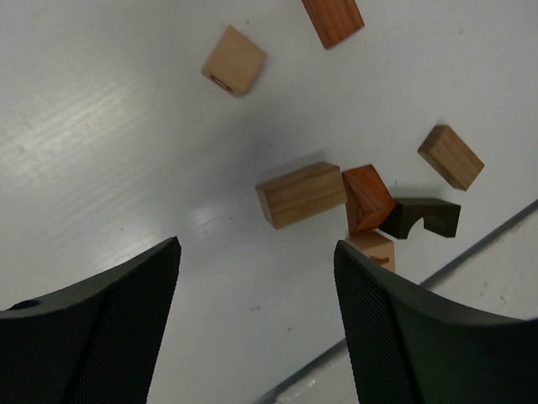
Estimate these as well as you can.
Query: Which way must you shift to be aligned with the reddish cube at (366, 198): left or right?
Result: Right, I think.
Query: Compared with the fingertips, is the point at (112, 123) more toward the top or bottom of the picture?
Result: The point at (112, 123) is closer to the top edge than the fingertips.
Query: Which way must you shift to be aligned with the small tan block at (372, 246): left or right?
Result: Right, I think.
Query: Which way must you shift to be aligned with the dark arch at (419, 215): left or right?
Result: Right, I think.
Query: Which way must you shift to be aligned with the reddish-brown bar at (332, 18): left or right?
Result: Right, I think.
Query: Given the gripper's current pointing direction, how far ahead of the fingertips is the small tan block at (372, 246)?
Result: Something like 6.3 cm.
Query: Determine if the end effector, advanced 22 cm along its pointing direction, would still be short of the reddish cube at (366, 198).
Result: No
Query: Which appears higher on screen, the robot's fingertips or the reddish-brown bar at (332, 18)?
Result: The reddish-brown bar at (332, 18) is higher in the photo.
